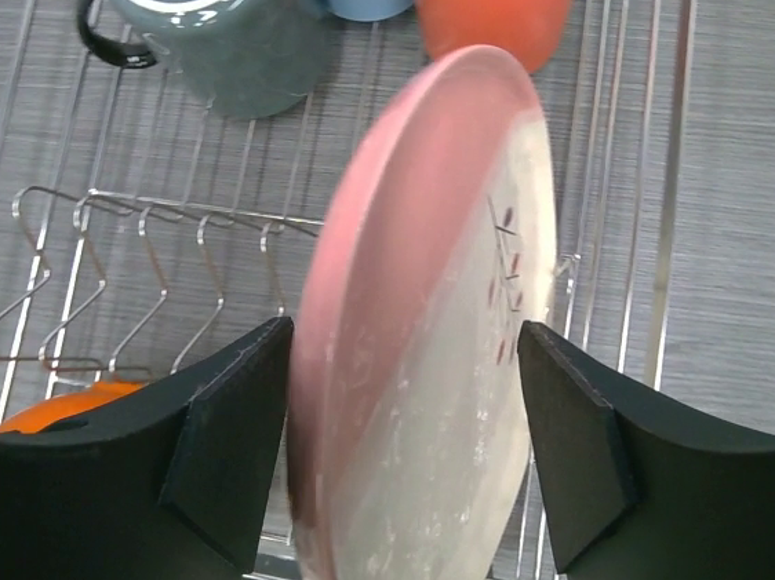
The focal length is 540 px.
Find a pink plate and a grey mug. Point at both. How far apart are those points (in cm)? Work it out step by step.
Pink plate: at (435, 256), depth ≈ 16.0 cm
Grey mug: at (229, 13), depth ≈ 22.4 cm
Offset in the image plane ≈ 13.3 cm
Depth offset = 22.4 − 16.0 = 6.4 cm
Total distance = √(offset in the image plane² + depth offset²) = √(13.3² + 6.4²) = 14.8 cm
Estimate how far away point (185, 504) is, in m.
0.080
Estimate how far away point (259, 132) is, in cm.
33.3
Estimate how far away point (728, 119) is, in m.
0.315
